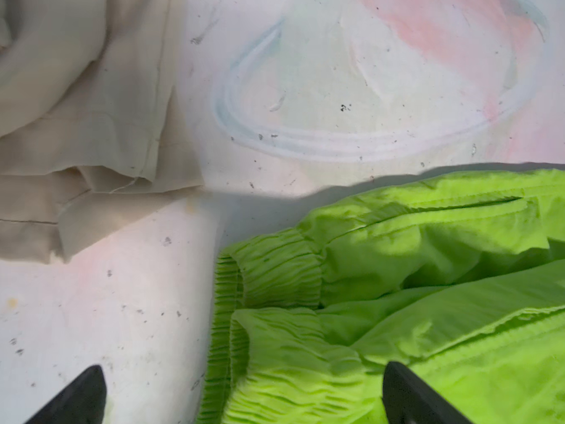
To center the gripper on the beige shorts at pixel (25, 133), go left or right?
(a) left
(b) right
(a)
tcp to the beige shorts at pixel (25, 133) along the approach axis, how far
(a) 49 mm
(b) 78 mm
(b)
